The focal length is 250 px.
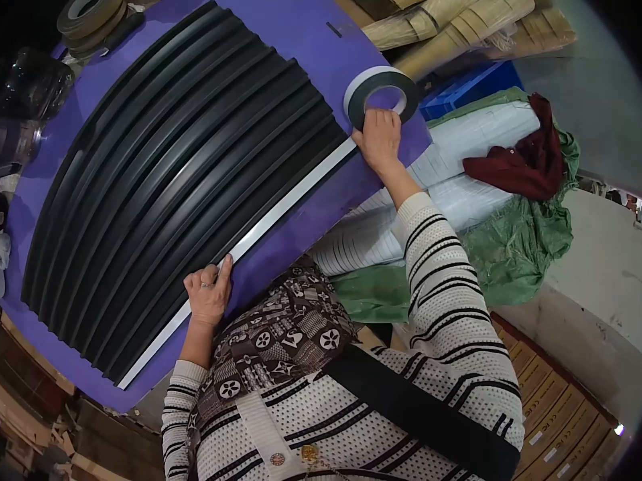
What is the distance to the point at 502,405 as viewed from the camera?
12.1cm

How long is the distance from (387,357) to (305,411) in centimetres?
9.5

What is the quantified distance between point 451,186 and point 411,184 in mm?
446

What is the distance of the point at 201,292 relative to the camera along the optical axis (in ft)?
1.237

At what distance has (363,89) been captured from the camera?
324mm

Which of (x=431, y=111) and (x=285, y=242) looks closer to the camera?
(x=285, y=242)

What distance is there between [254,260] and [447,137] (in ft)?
2.059

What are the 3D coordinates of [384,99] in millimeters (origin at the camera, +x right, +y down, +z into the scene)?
(119, -256, 386)

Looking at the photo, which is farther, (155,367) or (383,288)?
(383,288)

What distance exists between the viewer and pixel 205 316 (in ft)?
1.281

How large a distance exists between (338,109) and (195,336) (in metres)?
0.461

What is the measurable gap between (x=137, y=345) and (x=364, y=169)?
598 mm

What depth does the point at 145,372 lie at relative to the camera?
0.418 m

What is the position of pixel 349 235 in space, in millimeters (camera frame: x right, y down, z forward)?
(108, -18, 930)

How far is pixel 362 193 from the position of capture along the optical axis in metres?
0.464

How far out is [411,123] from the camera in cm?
44.0

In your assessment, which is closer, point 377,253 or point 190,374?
point 190,374

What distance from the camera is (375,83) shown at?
0.316 meters

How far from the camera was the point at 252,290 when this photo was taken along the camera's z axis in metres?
0.470

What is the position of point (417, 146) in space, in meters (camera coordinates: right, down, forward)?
(0.206, -0.198, 0.467)

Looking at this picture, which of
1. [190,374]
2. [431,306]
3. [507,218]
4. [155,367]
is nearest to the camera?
[431,306]

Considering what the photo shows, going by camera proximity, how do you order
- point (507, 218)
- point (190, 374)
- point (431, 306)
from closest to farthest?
point (431, 306)
point (190, 374)
point (507, 218)

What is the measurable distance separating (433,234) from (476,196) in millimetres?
521
